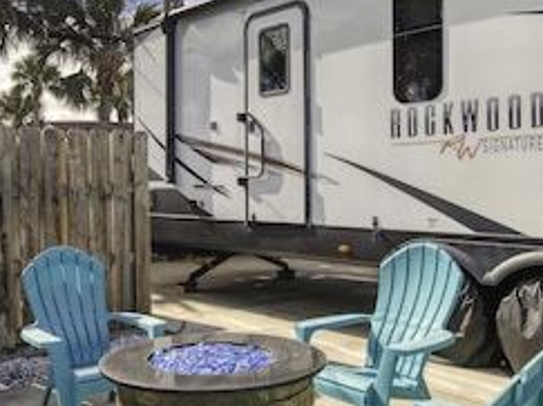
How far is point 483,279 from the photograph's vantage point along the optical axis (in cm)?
467

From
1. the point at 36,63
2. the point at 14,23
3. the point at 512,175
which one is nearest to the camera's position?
the point at 512,175

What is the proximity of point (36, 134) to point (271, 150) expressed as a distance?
2106mm

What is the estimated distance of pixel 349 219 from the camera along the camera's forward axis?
5578mm

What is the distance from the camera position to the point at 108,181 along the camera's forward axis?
576cm

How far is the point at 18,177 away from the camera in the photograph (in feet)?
16.8

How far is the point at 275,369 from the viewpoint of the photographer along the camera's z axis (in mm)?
2670

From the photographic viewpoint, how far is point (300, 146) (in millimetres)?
5874

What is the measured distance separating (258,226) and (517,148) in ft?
8.31

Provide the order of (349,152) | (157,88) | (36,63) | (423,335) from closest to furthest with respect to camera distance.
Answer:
(423,335) → (349,152) → (157,88) → (36,63)

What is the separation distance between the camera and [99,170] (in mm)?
5685

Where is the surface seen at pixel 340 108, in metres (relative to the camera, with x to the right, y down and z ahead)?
(0.55, -0.80, 5.59)

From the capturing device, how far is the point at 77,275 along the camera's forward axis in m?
3.98

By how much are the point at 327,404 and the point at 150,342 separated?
59.3 inches

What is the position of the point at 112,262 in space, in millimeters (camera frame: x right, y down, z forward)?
(-1429, 520, 5809)

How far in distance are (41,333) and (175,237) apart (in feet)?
12.2

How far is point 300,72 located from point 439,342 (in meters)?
3.08

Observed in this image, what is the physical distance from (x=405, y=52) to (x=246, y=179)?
1.95 meters

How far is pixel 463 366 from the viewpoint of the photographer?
5039 millimetres

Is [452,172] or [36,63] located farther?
[36,63]

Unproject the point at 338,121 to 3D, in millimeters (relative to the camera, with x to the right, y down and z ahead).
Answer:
(531, -688, 5593)

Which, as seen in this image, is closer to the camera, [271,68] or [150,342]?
[150,342]
